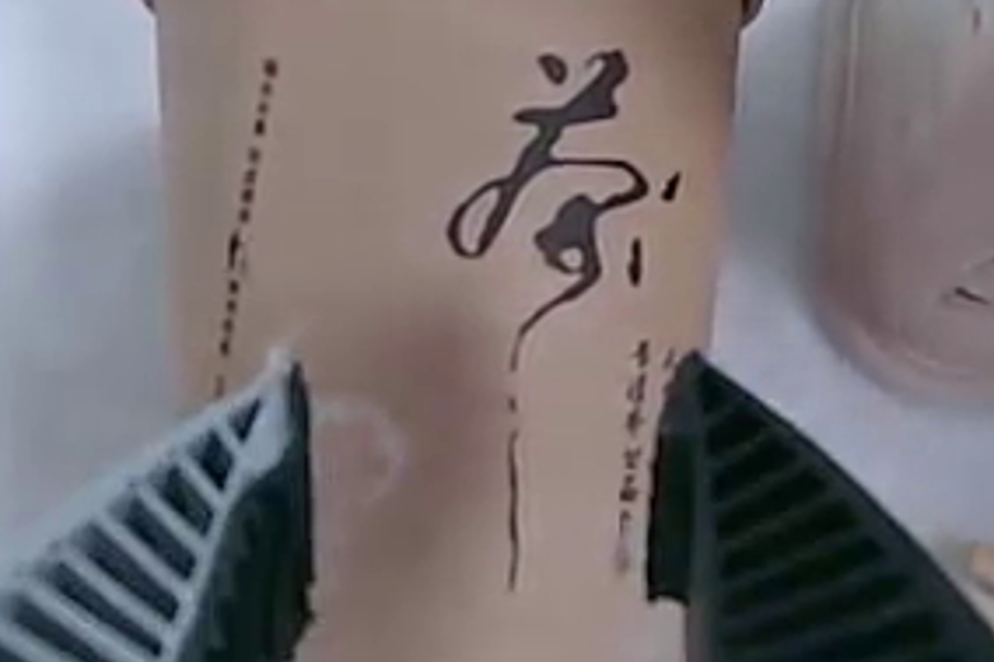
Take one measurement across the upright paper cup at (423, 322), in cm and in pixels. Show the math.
Actual size ≈ 5.2 cm
Opposite edges: (173, 322), (712, 322)
Size in the image = 712 - 173 = 539 px
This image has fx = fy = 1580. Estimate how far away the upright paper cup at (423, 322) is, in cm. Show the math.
Distance = focal length · actual size / size in the image = 1580 · 5.2 / 539 = 15.2 cm
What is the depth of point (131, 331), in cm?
22.0
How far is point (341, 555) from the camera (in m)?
0.14
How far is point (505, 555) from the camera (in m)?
0.14
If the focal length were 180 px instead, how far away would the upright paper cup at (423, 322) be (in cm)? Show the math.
Distance = focal length · actual size / size in the image = 180 · 5.2 / 539 = 1.7 cm
